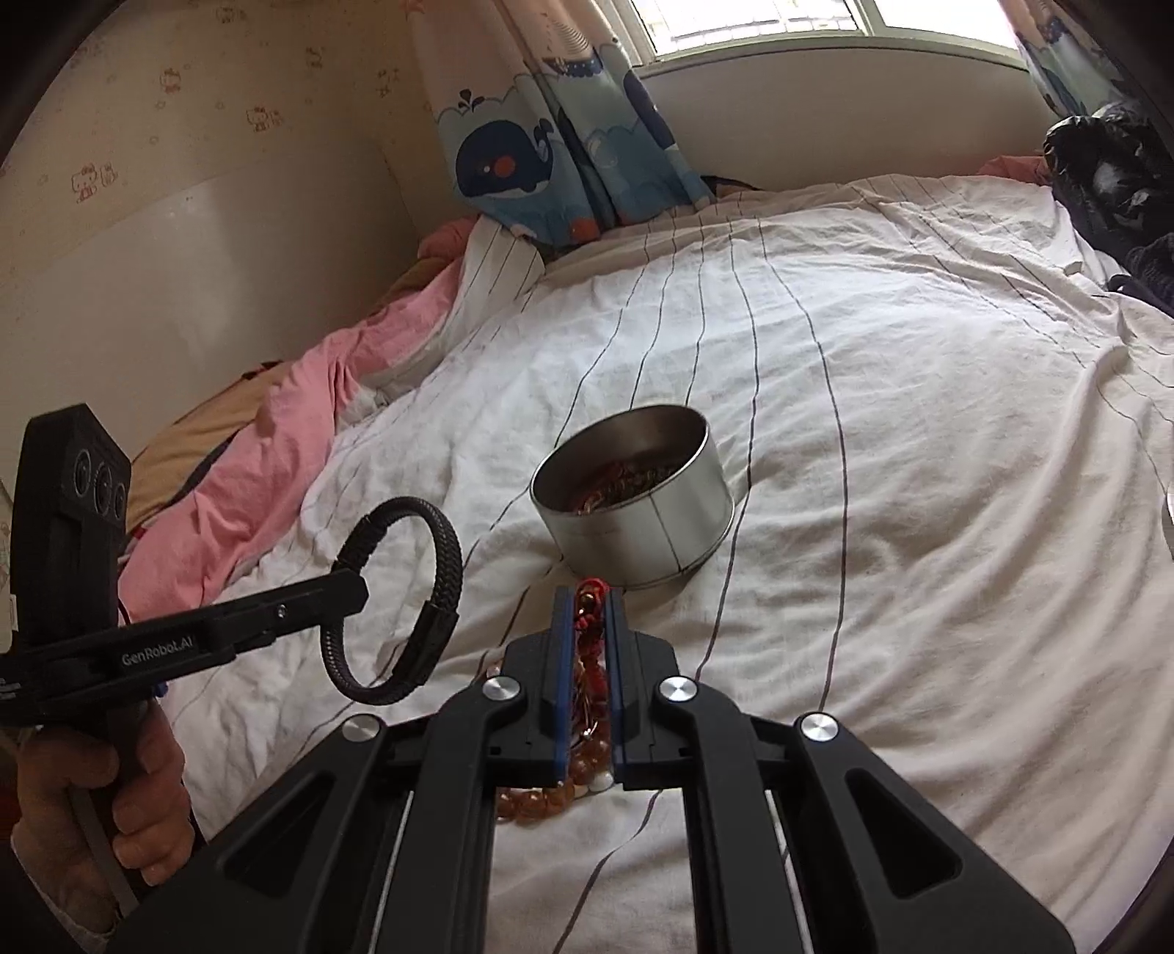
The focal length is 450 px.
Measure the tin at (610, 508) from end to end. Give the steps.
True size ≈ 8.8 cm
Edge pixels: (548, 530), (722, 470)
Size in pixels = sqrt((722 - 548)^2 + (530 - 470)^2) = 184 px
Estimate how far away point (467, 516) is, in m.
0.30
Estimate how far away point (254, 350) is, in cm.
76.0
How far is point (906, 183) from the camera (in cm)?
54.9
